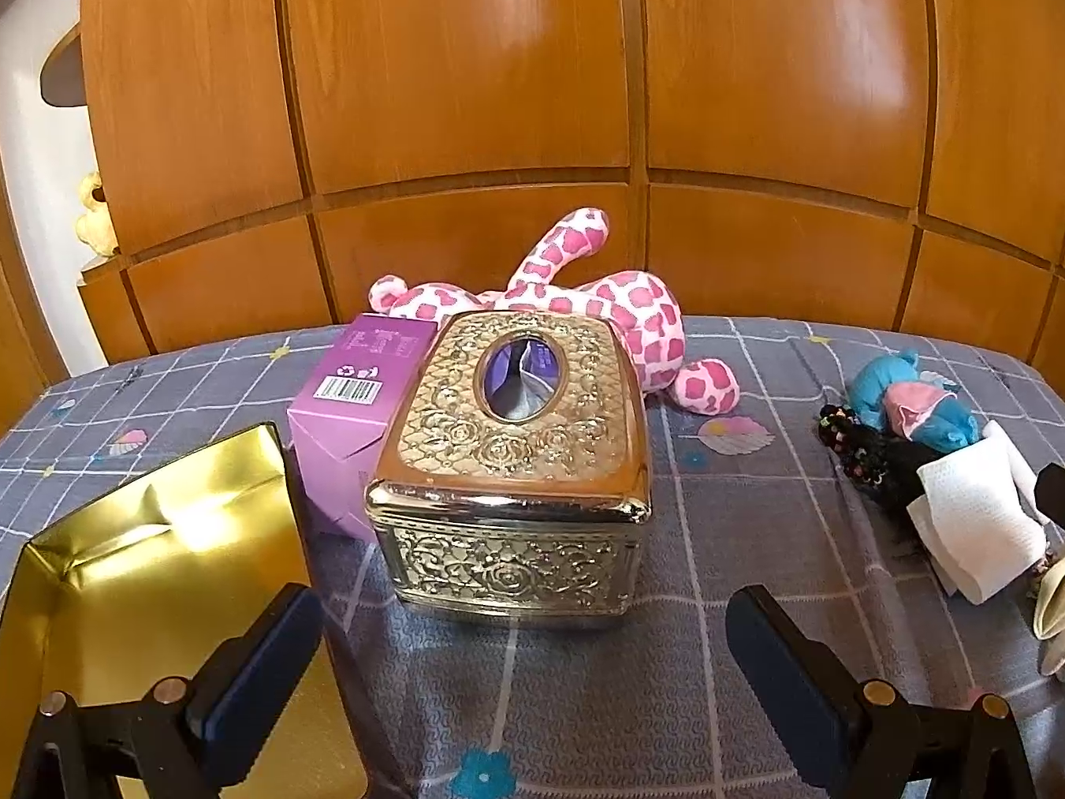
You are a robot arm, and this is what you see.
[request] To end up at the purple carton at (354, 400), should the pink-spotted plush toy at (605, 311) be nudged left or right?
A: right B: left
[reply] B
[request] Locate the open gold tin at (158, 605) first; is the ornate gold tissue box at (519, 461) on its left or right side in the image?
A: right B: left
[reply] A
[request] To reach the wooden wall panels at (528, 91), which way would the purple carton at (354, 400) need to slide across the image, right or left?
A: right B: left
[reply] A
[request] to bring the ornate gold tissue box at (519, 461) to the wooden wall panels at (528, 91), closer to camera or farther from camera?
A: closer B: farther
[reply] B
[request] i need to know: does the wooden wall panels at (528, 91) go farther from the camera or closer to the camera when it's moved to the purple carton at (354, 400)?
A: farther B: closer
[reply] B
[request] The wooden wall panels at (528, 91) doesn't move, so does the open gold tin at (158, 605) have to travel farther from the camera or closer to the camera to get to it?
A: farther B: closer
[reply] A
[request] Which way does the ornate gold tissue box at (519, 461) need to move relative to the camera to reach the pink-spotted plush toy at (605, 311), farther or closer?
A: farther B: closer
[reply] A
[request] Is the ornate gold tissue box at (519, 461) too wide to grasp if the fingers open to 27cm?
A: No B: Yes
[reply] A
